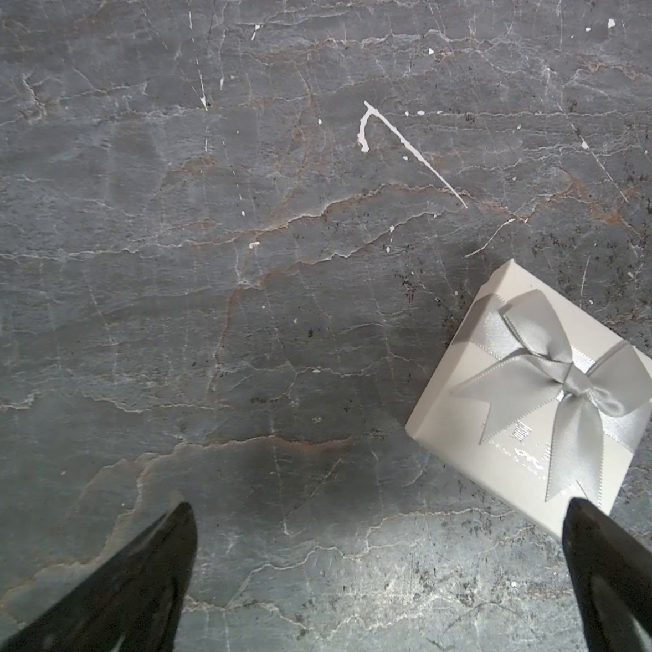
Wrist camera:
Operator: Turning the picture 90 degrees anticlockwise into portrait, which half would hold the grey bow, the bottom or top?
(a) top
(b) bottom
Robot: a
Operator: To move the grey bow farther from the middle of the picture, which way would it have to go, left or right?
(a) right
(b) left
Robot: a
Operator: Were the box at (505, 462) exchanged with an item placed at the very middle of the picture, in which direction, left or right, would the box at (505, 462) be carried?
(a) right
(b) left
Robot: b
